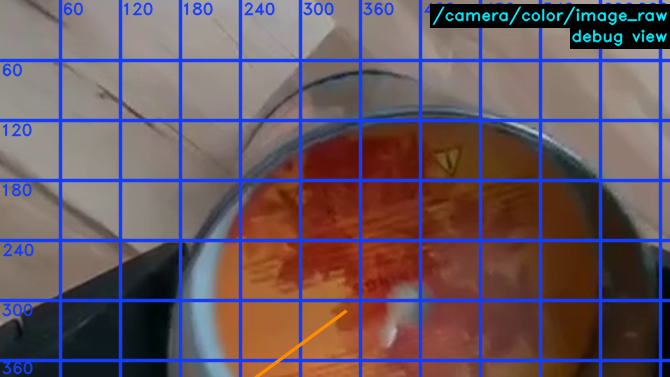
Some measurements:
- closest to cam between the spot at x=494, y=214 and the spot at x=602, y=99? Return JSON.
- {"value": "spot at x=494, y=214"}
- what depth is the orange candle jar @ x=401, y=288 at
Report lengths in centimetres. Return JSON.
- {"value_cm": 10.2}
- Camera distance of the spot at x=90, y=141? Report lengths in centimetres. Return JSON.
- {"value_cm": 16.7}
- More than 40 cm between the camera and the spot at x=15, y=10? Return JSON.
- {"value": false}
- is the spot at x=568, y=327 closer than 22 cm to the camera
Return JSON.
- {"value": true}
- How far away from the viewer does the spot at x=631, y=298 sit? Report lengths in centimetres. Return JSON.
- {"value_cm": 9.8}
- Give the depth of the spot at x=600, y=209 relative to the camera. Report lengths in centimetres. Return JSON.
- {"value_cm": 9.4}
